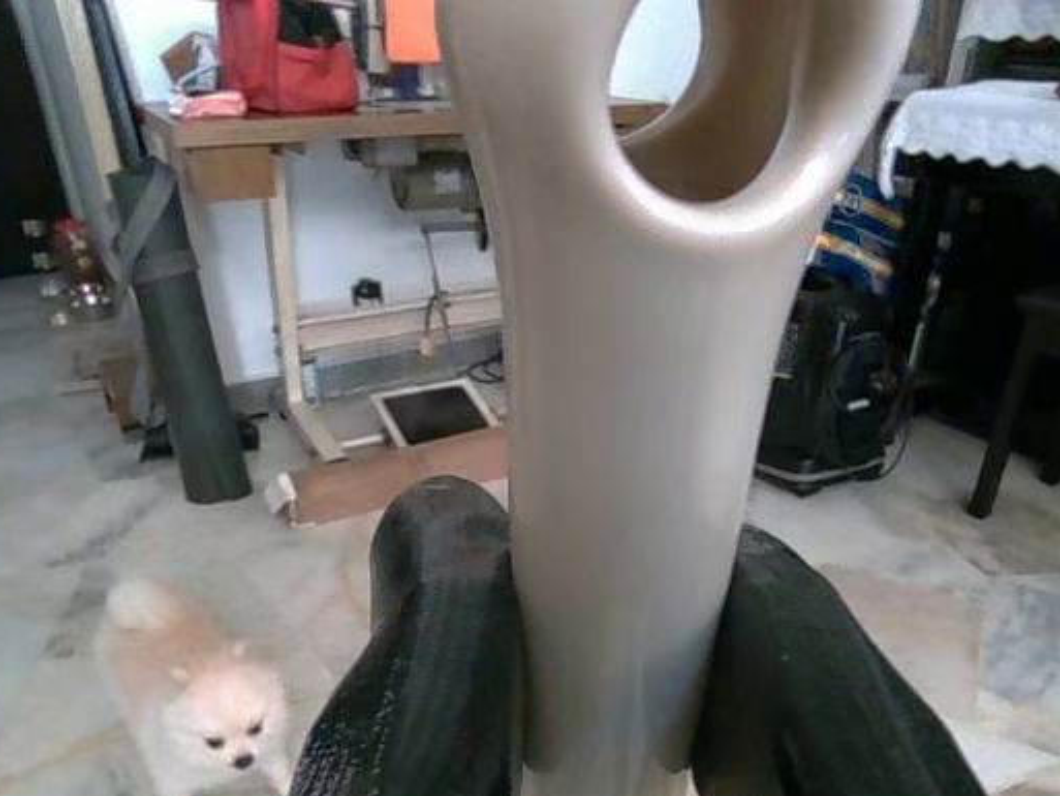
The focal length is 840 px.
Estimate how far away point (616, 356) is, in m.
0.061
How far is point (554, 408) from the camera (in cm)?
6.4
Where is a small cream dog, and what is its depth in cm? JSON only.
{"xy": [205, 712], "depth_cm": 84.9}
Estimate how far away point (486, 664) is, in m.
0.072
